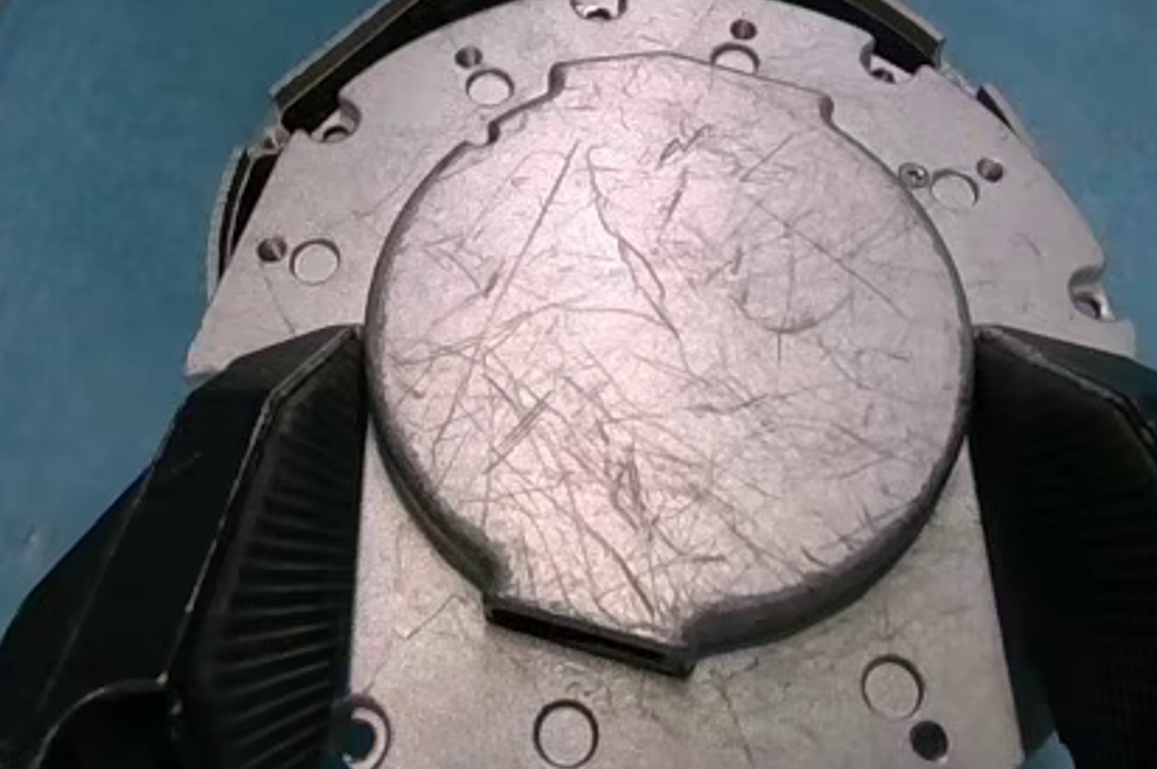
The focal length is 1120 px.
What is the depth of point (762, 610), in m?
0.085
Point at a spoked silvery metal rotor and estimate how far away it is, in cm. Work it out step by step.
Position in the image: (669, 220)
Opposite edges: (214, 293), (969, 492)
Span in pixels = √((969 - 214)² + (492 - 293)²) = 781 px
Actual span ≈ 7.1 cm
Depth = focal length × actual span / span in pixels = 1120 × 7.1 / 781 = 10.2 cm
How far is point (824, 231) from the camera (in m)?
0.102
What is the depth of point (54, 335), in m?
0.165
